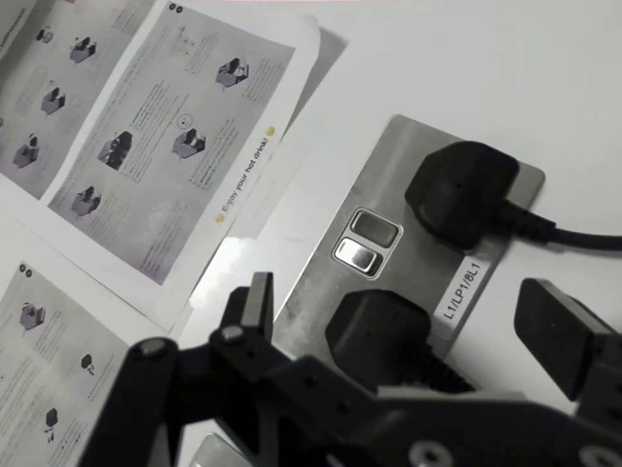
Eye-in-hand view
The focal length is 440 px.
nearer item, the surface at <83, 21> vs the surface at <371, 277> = The surface at <371, 277>
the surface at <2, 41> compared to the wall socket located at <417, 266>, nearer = The wall socket located at <417, 266>
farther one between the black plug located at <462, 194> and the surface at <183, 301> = The surface at <183, 301>
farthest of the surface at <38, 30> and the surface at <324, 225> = The surface at <38, 30>
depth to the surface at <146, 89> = 0.309 m
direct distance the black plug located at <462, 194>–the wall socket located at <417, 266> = 0.046 m
